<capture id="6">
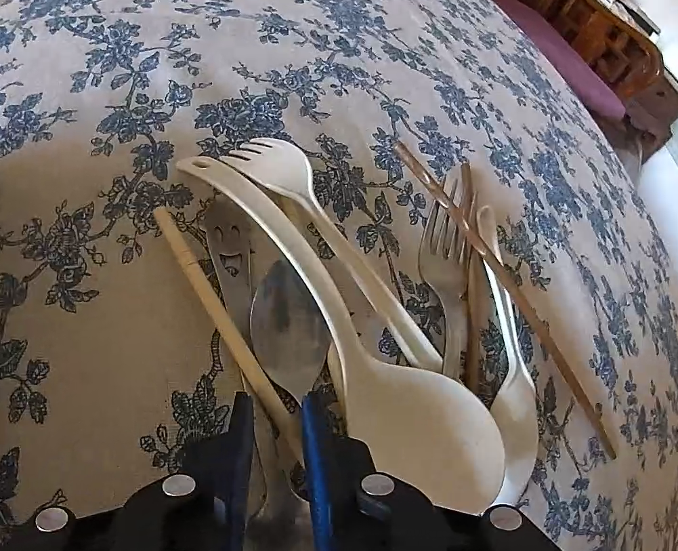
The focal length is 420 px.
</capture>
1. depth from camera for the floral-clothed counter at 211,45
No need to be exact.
22 centimetres
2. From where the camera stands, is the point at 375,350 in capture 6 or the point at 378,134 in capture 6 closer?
the point at 375,350 in capture 6
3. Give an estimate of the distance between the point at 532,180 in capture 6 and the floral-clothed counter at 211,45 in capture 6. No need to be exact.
23 centimetres
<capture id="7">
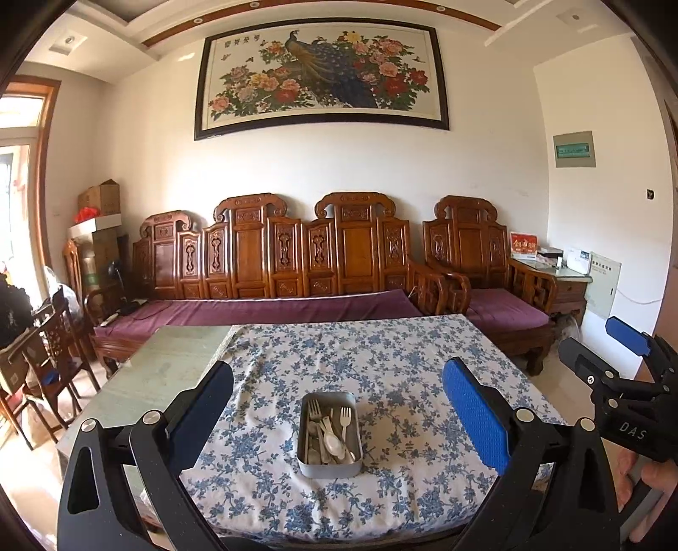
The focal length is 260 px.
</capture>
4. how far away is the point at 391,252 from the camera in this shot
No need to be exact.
166 centimetres
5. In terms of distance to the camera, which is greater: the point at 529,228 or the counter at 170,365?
the point at 529,228
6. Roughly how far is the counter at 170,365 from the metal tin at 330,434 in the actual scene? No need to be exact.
62 centimetres
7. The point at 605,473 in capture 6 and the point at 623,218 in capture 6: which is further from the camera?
the point at 623,218 in capture 6
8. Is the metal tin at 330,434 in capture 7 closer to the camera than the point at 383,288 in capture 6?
no
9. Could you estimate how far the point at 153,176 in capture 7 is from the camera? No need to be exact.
151 centimetres
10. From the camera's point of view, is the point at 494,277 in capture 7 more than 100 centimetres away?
yes
